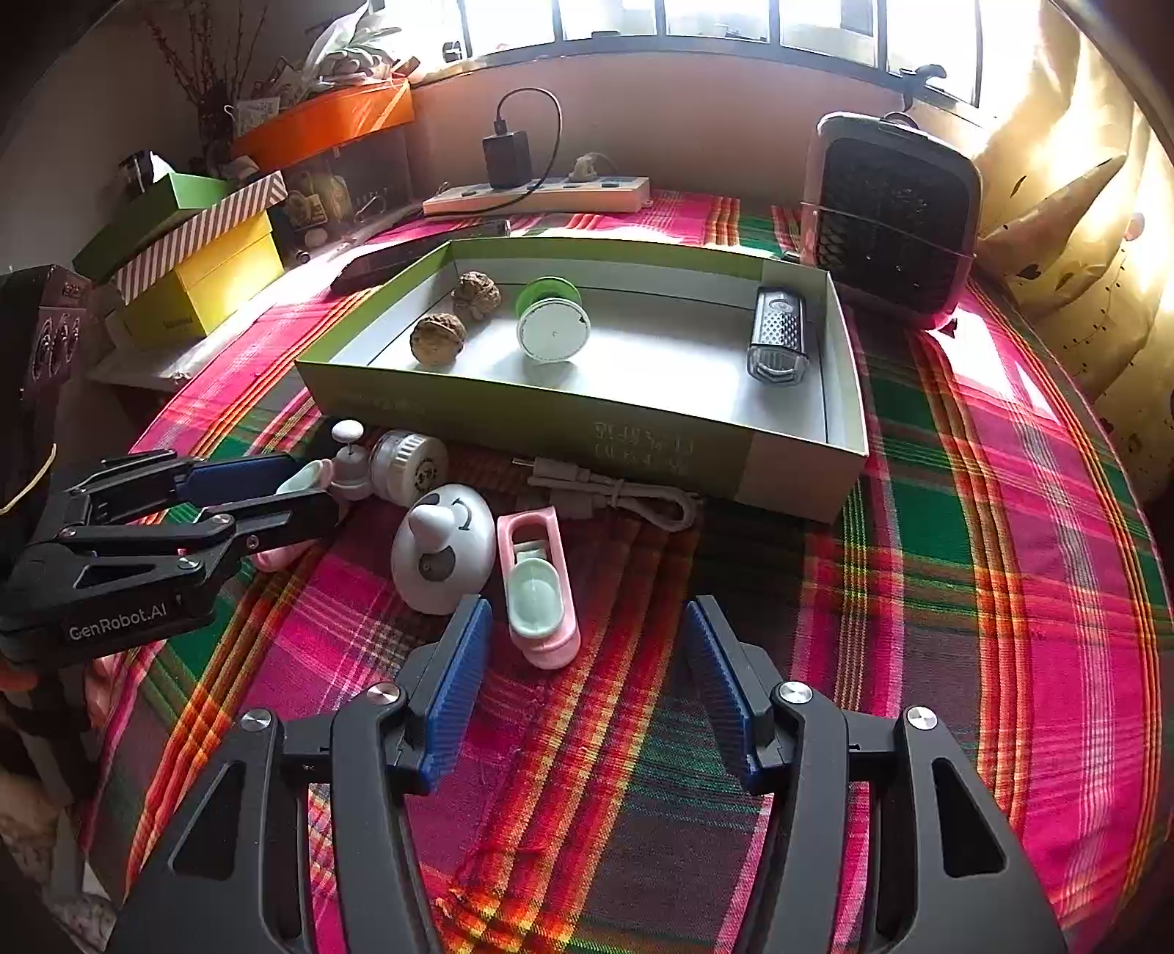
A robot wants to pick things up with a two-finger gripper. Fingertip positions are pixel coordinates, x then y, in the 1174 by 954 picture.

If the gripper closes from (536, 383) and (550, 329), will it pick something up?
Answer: Yes

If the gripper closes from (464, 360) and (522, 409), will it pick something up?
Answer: No

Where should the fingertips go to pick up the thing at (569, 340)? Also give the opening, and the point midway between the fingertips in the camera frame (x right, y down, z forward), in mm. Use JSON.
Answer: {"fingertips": [[508, 360], [603, 343]], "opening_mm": 46, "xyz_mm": [-13, -66, 206]}

